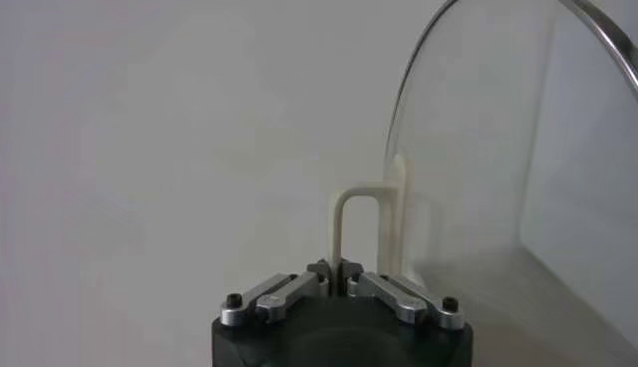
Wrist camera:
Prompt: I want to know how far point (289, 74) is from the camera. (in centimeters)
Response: 51.7

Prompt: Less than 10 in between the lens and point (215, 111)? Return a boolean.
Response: False

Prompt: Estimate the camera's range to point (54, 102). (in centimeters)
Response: 53.5

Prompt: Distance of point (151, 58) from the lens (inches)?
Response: 19.9

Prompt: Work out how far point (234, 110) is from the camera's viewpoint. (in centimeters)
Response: 53.6

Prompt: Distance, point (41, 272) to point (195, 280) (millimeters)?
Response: 310

